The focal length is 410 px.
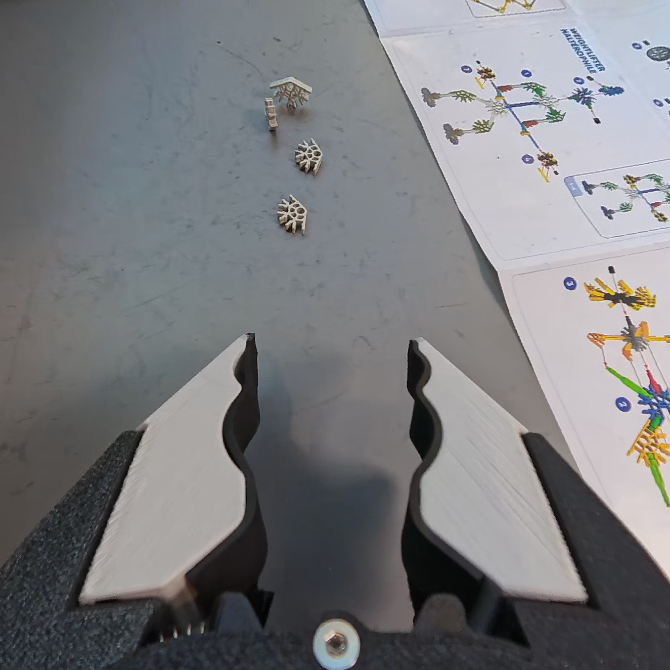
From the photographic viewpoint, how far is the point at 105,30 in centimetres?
27.2

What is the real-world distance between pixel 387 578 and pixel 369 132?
0.746 ft

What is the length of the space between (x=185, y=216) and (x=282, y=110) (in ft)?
0.30

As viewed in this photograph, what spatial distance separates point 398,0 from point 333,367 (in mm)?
272

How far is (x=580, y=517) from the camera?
0.07m

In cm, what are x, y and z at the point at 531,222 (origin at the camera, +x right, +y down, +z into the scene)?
(10.3, -5.7, 22.1)

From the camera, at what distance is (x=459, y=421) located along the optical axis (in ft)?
0.31

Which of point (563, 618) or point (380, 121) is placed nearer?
point (563, 618)

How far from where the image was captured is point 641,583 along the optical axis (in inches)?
2.31

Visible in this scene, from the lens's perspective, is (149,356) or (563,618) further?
(149,356)

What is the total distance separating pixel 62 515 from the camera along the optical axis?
7.0 centimetres

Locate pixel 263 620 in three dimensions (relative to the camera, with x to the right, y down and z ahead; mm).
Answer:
(-24, 98, 129)

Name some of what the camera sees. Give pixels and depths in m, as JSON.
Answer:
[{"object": "instruction sheet", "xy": [638, 267], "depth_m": 0.211}, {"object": "grey table", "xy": [60, 213], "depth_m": 0.206}]

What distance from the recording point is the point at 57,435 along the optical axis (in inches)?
6.13

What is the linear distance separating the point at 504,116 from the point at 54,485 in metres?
0.30

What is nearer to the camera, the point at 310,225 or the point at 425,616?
the point at 425,616

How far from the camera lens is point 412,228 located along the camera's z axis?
0.704 ft

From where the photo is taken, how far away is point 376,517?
0.15 meters
